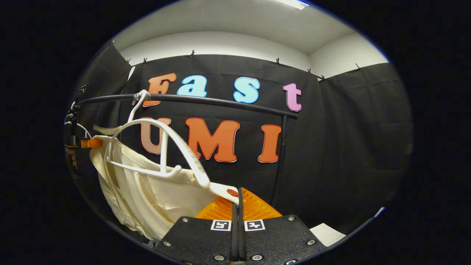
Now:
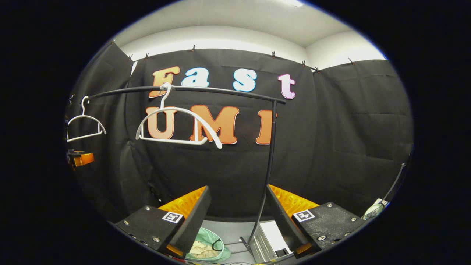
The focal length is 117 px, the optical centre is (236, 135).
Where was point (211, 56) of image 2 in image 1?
[211, 62]
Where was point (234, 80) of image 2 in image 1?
[235, 90]
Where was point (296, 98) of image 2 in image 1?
[302, 110]
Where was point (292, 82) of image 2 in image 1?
[298, 92]
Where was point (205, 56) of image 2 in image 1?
[205, 62]
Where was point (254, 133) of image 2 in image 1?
[256, 151]
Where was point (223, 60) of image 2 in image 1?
[223, 68]
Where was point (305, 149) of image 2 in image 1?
[312, 166]
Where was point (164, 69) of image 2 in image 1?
[160, 76]
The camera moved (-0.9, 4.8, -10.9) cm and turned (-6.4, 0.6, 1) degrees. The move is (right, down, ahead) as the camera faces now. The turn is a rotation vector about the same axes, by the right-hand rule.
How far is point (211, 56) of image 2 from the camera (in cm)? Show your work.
Match in image 1: (211, 62)
Lens distortion: too large to triangulate
Depth ≈ 80.4 cm
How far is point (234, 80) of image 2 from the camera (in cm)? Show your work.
Match in image 1: (235, 90)
Lens distortion: too large to triangulate
Depth ≈ 85.9 cm
